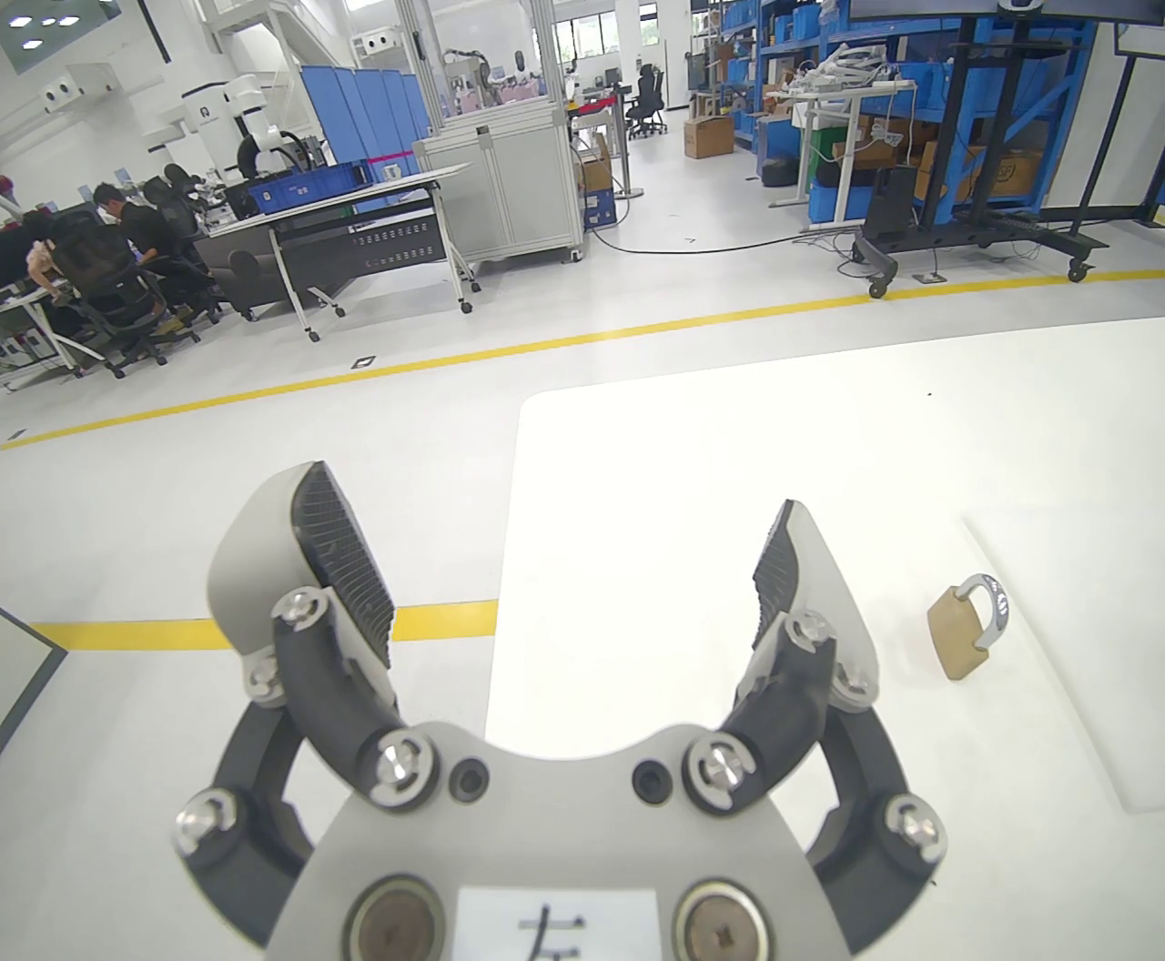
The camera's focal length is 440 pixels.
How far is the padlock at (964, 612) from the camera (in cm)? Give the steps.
Actual size ≈ 4.2 cm
Opposite edges: (951, 586), (987, 658)
Size in pixels = √((987 - 951)² + (658 - 586)²) = 80 px
Distance from the camera = focal length × actual size / size in pixels = 440 × 4.2 / 80 = 23.1 cm
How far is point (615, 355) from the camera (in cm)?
190.8
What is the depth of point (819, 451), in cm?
37.7
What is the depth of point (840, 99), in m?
2.293
